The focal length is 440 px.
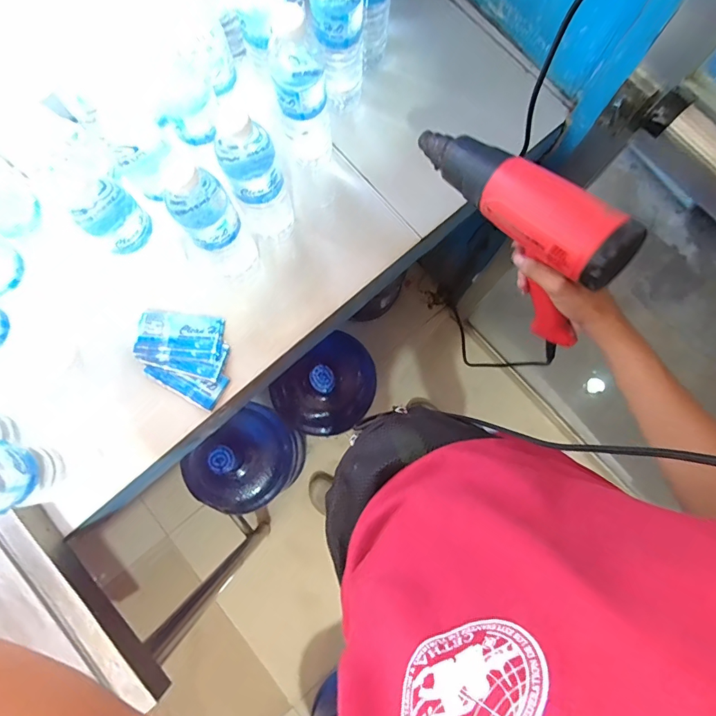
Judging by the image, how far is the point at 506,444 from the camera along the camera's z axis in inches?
17.40

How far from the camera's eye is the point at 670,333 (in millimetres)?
1422

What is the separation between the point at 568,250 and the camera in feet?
1.353

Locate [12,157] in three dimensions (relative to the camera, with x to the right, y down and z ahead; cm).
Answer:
(-41.1, -23.8, 53.0)

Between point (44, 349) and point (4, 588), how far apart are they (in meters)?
0.276

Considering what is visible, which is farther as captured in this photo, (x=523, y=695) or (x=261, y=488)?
(x=261, y=488)

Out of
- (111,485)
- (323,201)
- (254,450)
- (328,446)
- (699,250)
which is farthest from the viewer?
(699,250)

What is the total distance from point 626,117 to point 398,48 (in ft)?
1.065

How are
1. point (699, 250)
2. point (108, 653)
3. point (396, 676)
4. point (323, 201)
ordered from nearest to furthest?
point (396, 676)
point (108, 653)
point (323, 201)
point (699, 250)

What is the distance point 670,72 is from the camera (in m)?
0.780

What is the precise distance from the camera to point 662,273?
1359 mm

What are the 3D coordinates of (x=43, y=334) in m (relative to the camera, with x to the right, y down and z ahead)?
(-0.403, -0.030, 0.573)

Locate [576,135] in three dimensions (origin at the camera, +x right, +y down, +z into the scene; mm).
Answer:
(313, -318, 633)

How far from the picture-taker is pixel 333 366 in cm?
103.3

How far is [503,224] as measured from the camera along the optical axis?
1.504 ft

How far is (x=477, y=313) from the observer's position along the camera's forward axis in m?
1.305

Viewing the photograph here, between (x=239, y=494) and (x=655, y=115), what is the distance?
96.0 cm

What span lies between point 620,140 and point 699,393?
4.059 feet

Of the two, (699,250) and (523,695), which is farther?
(699,250)

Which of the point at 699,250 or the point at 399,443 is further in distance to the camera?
the point at 699,250

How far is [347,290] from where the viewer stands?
0.589 metres

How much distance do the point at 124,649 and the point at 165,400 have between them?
27.4 centimetres

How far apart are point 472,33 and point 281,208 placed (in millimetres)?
396
